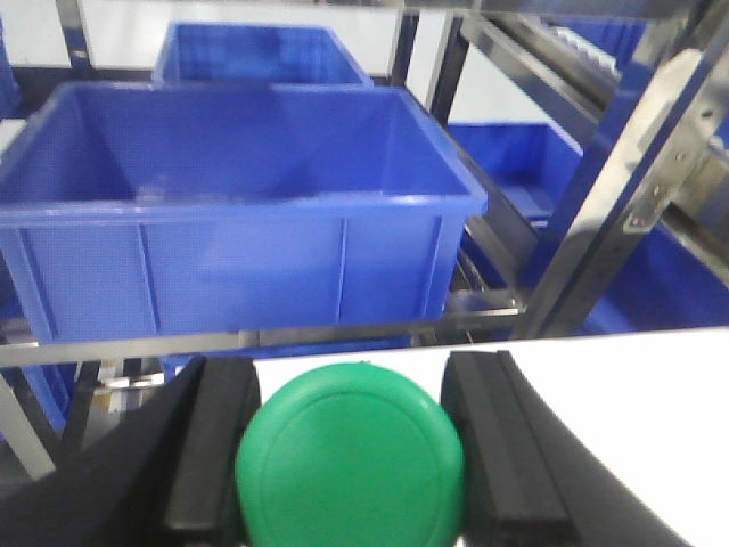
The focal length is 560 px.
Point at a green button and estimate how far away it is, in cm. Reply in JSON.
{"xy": [351, 457], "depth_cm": 9.3}
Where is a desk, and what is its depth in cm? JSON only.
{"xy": [638, 389], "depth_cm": 57.6}
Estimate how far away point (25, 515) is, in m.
0.07
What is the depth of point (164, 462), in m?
0.09
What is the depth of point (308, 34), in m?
1.18
